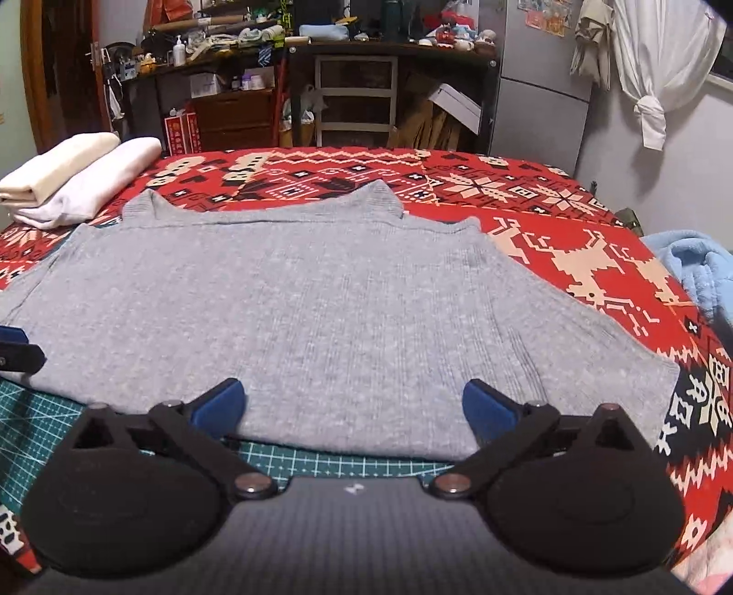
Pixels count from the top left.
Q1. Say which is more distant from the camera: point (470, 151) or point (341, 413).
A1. point (470, 151)

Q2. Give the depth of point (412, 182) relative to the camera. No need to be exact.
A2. about 388 mm

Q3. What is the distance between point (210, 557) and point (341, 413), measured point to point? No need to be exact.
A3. about 114 mm

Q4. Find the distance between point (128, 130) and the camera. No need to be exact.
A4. about 1651 mm

